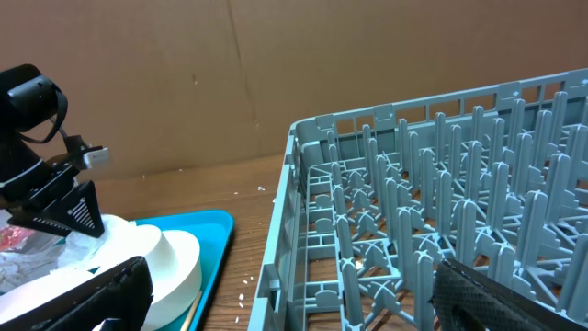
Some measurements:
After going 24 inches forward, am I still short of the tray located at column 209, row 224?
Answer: no
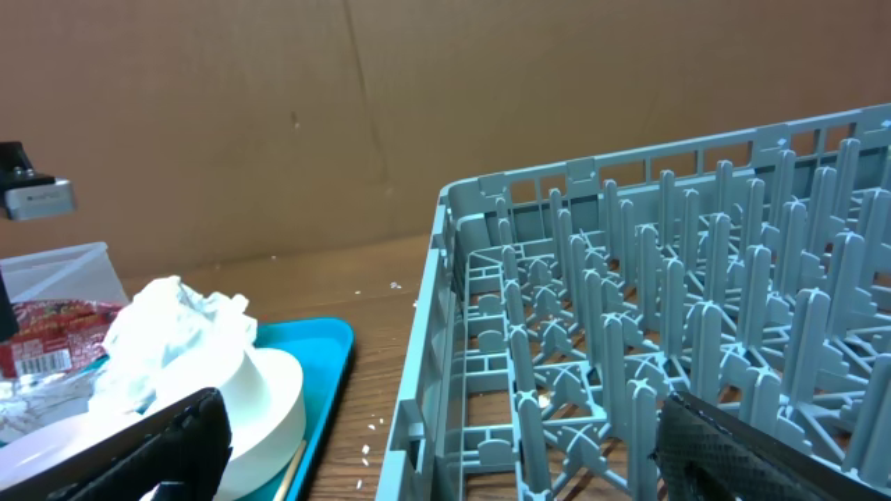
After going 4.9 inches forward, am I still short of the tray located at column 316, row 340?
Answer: yes
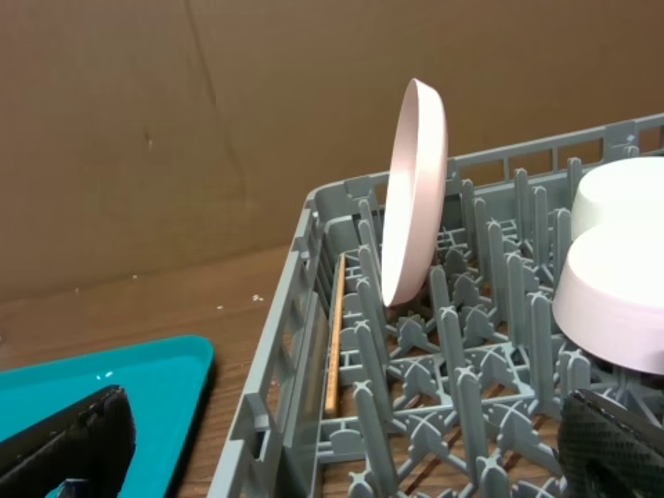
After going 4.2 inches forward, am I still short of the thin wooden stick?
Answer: yes
